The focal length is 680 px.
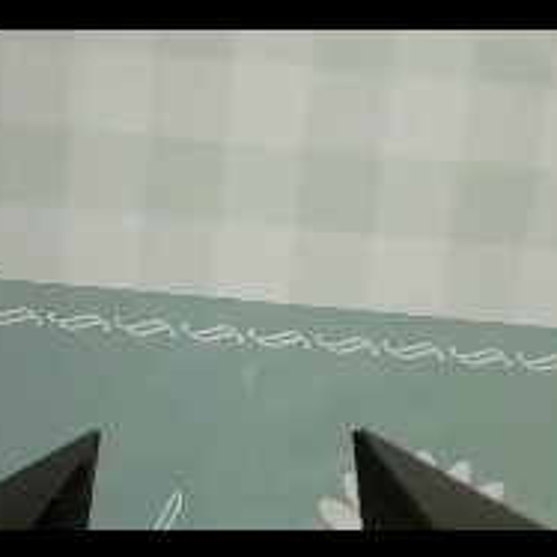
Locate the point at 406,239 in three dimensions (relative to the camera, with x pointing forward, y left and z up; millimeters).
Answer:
(364, -66, 20)

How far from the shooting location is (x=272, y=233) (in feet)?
1.175

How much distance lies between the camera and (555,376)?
37.3 cm

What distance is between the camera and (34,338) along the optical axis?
0.351 m

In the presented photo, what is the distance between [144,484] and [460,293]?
7.71 inches

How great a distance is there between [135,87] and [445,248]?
179 mm

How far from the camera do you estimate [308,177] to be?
358mm

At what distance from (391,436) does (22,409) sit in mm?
198

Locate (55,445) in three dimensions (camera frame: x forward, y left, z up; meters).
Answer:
(0.354, 0.119, -0.089)

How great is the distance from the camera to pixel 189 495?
36.0 cm

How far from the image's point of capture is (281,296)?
1.182ft

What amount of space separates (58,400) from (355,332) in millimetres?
162

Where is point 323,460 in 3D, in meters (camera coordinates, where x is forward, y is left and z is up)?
(0.365, -0.024, -0.098)

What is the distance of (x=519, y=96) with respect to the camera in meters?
0.364

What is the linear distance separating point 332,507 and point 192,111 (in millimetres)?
222

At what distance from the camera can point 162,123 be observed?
35.1cm

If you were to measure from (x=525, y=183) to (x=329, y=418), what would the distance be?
6.23 inches

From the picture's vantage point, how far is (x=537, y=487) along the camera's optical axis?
375mm
